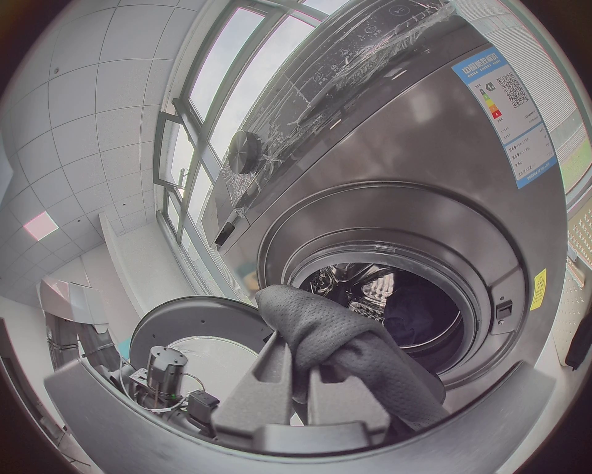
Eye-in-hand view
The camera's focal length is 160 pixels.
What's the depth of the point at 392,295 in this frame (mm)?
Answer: approximately 409 millimeters
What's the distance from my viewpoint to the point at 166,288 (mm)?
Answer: approximately 2784 millimeters
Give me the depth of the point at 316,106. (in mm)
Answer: approximately 122 millimeters
